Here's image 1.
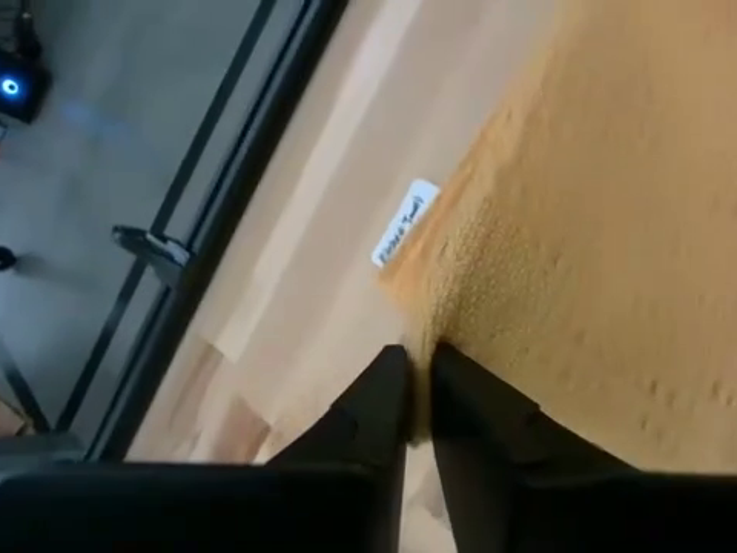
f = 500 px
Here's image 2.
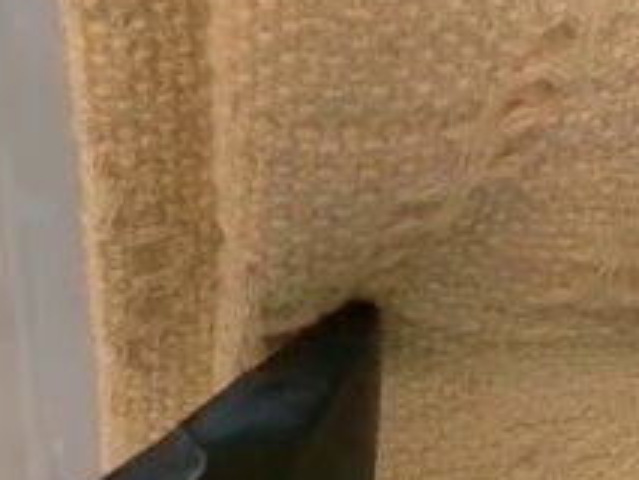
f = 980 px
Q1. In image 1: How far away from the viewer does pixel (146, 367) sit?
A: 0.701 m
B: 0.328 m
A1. B

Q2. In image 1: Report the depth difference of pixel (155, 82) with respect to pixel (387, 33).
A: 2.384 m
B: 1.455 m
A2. B

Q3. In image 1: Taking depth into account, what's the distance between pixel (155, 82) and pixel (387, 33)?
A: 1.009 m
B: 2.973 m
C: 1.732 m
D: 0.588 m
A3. C

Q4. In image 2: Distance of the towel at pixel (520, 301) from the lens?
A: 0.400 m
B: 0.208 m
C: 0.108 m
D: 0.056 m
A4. C

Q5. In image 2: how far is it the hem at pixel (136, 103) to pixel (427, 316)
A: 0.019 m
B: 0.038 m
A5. B

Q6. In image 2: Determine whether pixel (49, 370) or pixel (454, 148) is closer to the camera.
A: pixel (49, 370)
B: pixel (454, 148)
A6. B

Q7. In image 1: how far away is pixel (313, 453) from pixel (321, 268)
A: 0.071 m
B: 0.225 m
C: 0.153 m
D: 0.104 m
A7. B

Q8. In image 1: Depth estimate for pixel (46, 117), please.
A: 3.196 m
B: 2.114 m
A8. B

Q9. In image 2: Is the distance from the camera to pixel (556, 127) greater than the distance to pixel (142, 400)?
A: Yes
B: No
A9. B

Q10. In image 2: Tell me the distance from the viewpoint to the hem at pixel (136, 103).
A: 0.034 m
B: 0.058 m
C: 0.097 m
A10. C

